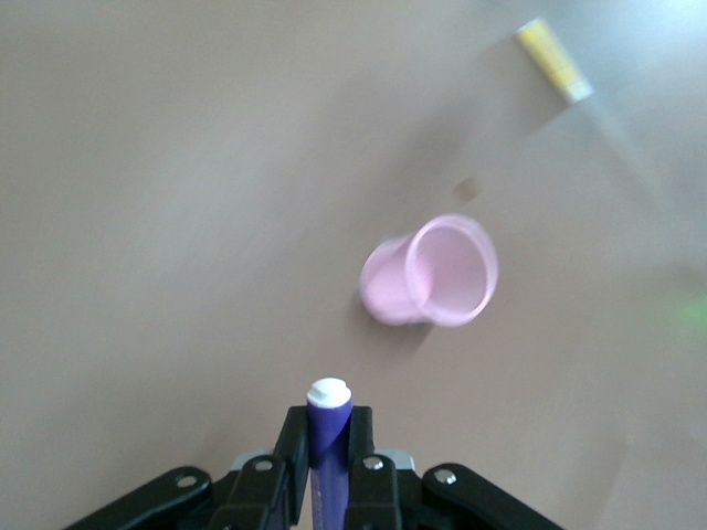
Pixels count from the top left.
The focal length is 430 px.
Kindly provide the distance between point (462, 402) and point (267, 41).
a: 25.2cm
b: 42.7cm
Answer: b
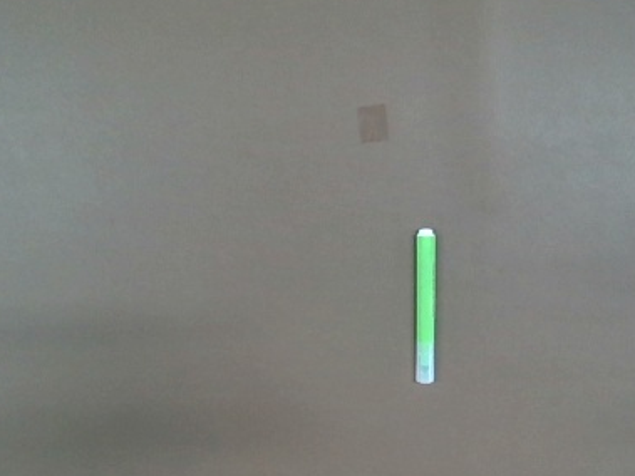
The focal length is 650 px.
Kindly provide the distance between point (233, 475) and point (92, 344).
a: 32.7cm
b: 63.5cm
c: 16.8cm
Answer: c
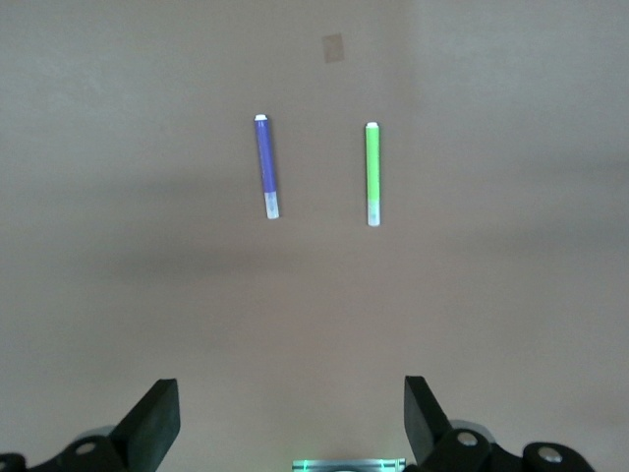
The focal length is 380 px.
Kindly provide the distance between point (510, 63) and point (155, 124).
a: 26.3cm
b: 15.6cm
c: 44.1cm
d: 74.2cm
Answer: c
